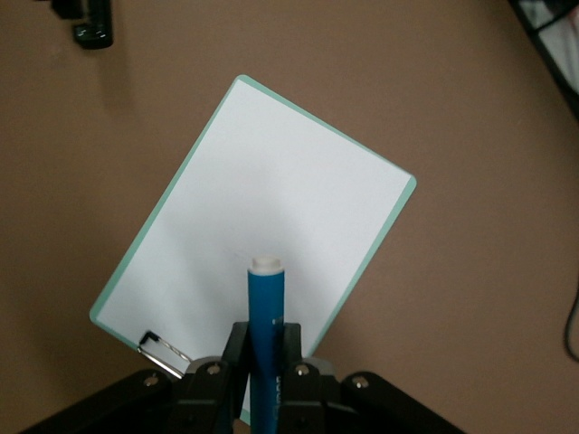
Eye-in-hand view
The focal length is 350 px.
Query: how far away is pixel 120,218 from the camera in this shot
Result: 37.5 cm.
Query: i need the depth for pixel 131,296
Result: 36.9 cm.
Query: Give the pixel coordinates of the clipboard. (Use None if it's out of view.)
Result: 270,207
